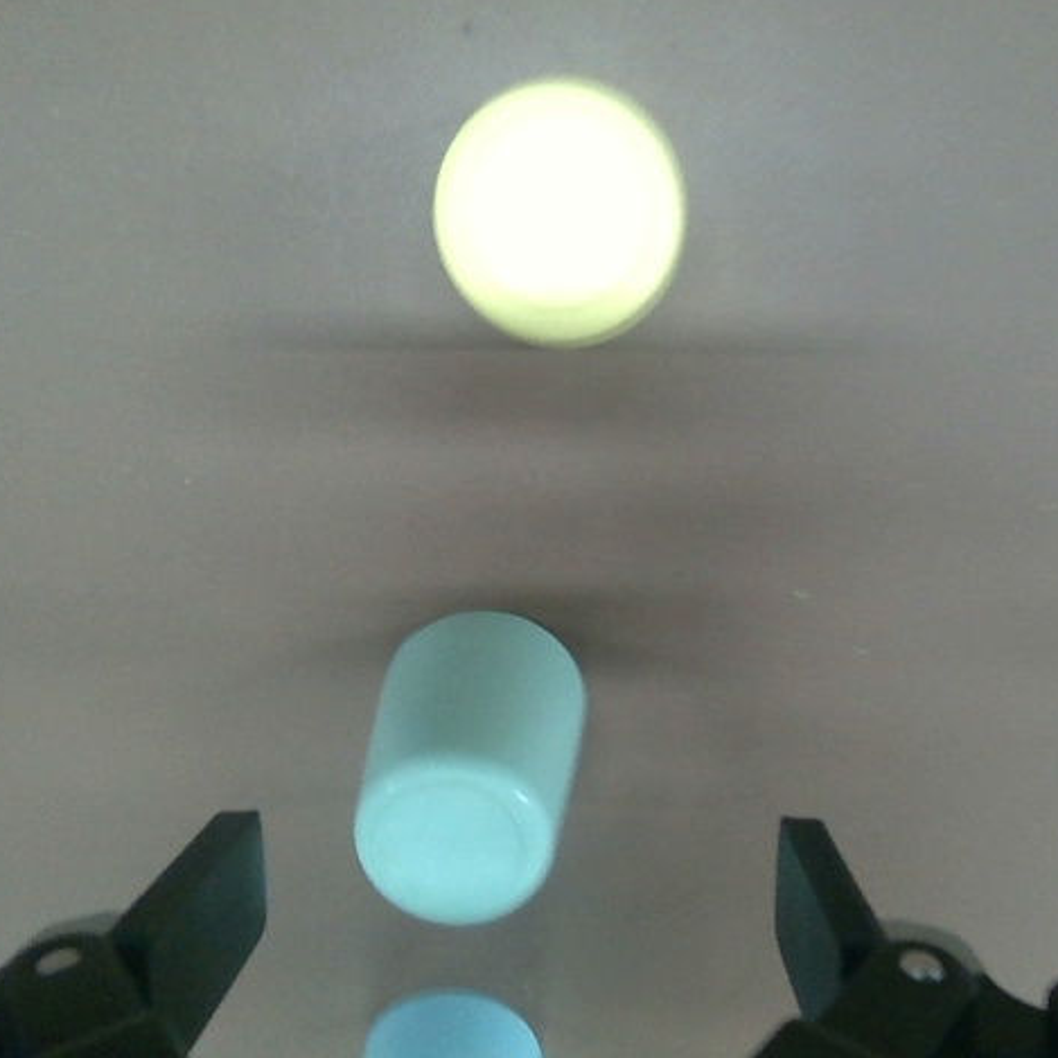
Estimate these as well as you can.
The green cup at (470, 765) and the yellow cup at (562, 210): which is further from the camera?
green cup
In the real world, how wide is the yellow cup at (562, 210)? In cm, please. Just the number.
5.8
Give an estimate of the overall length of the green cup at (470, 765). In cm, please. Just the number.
10.3
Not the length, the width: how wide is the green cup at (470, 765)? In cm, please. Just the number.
6.2
